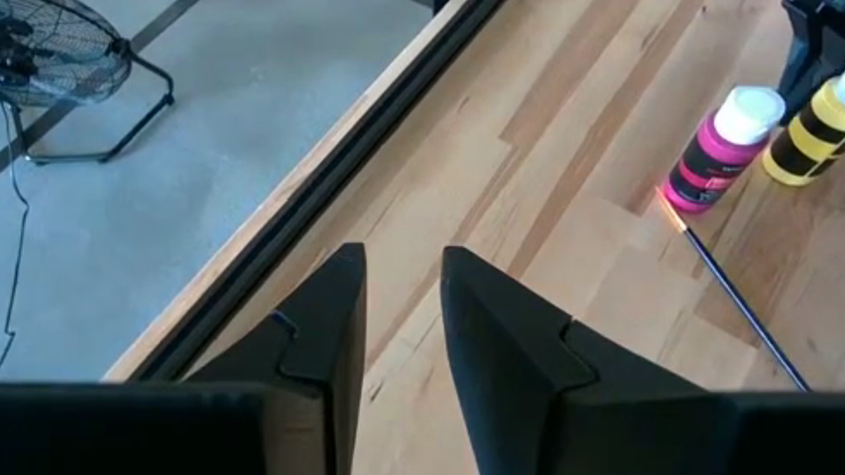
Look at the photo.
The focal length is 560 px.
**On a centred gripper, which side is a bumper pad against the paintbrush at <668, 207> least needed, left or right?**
left

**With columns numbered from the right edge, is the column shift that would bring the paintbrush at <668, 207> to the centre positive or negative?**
positive

